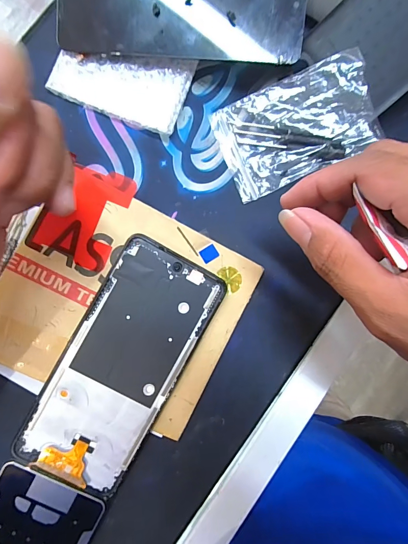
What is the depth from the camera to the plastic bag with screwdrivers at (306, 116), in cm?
22.5
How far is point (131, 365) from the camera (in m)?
0.21
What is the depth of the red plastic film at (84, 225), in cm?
21.9
